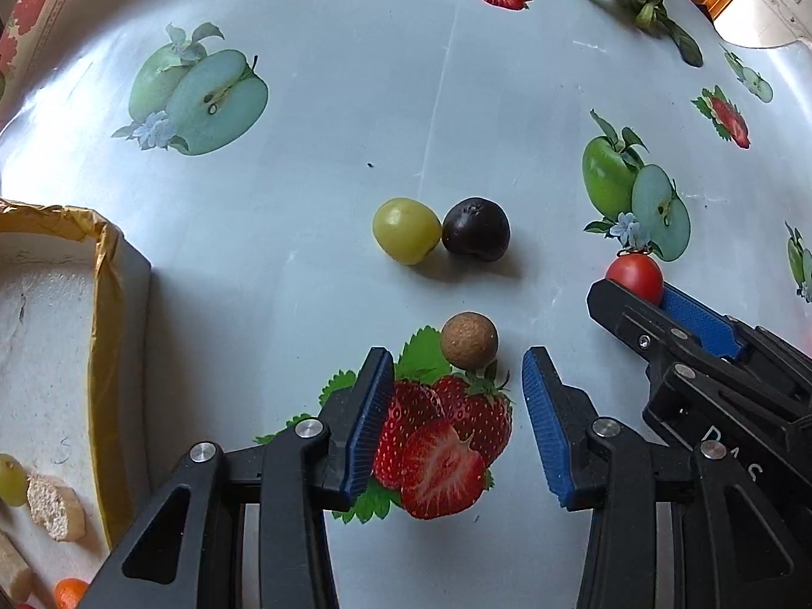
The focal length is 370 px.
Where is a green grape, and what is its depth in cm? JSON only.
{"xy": [406, 228], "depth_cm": 13.6}
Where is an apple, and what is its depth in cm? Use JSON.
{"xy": [215, 103], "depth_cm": 14.1}
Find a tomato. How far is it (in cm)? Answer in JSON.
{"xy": [637, 272], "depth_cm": 15.4}
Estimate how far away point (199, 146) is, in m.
0.136
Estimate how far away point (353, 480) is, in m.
0.067
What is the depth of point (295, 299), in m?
0.132
